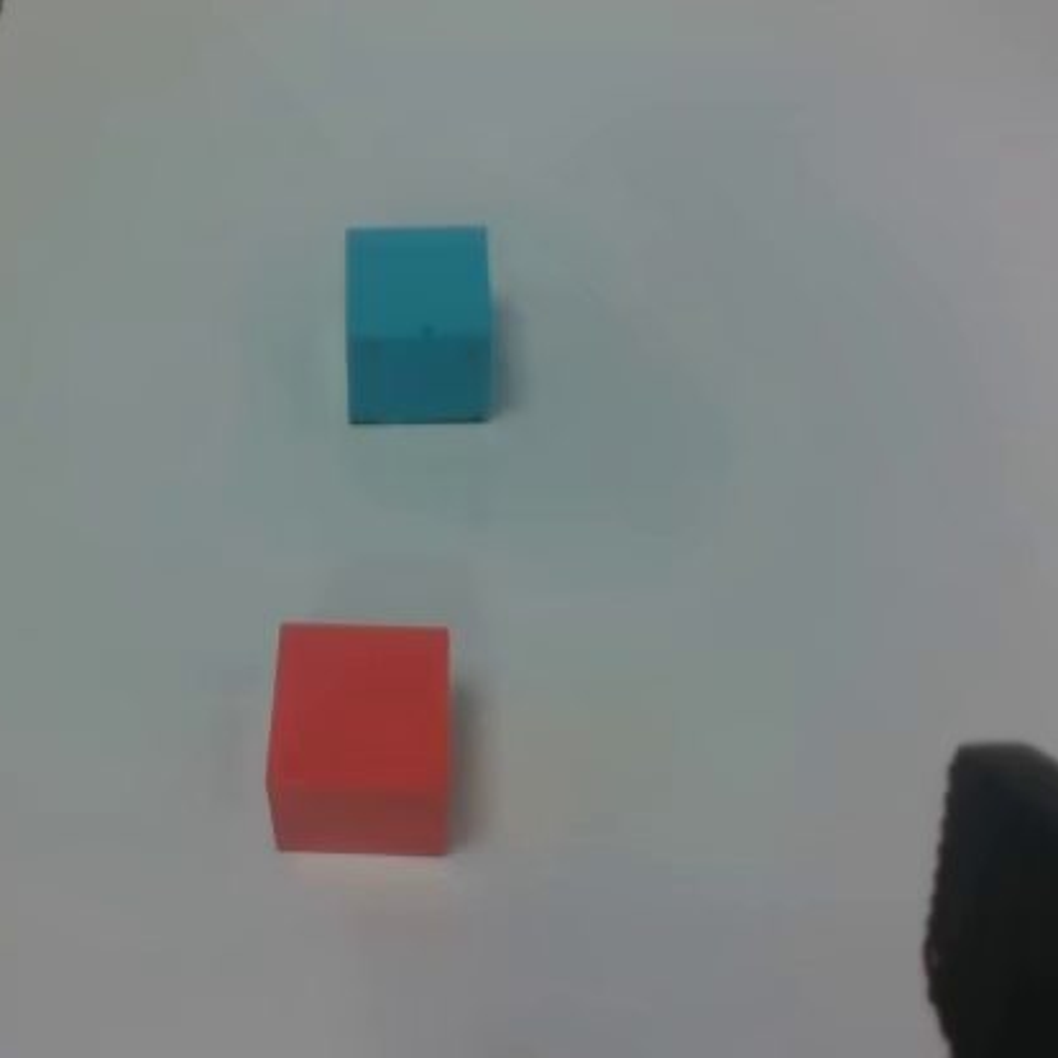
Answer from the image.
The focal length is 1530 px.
(1) The small matte teal-blue cube @ 415,279 length? A rough figure will do. Don't use digits.
Solution: five centimetres
(2) is the small matte teal-blue cube @ 415,279 thinner than 2.3 centimetres across
Solution: no
(3) I'd like to know the width of the red block @ 359,762. A rough figure will do. Don't use digits.
Solution: four centimetres
(4) Which is farther away in this picture, the small matte teal-blue cube @ 415,279 or the red block @ 359,762?
Solution: the small matte teal-blue cube
